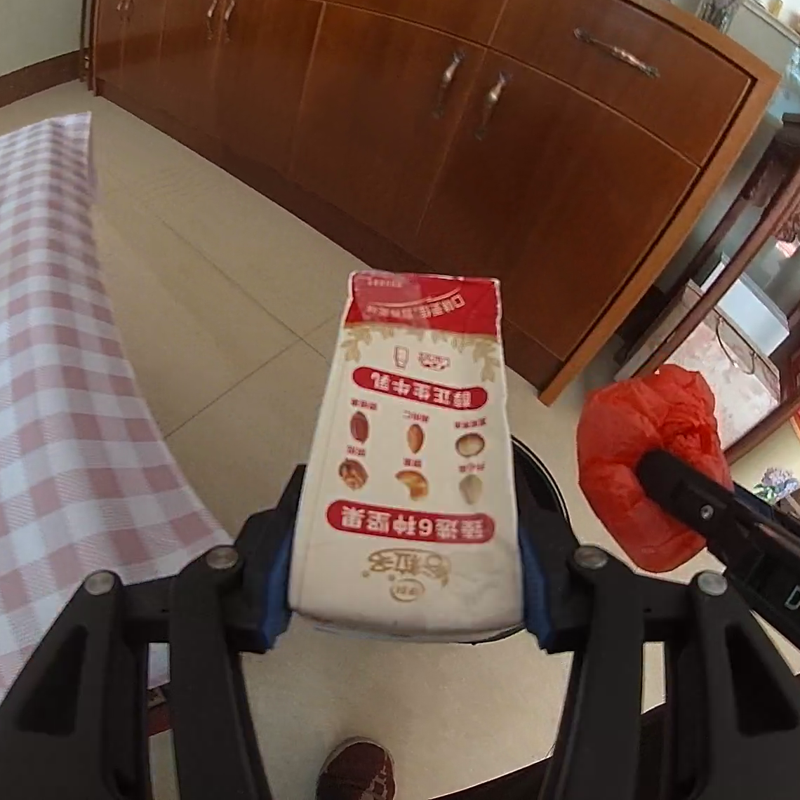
- Turning the picture 90 degrees clockwise into portrait, which half would hold the red plastic bag seen at 631,418, the bottom or top?
- Bottom.
- With the camera held level facing south, which way from centre lies the red plastic bag seen at 631,418, east or west?
- West.
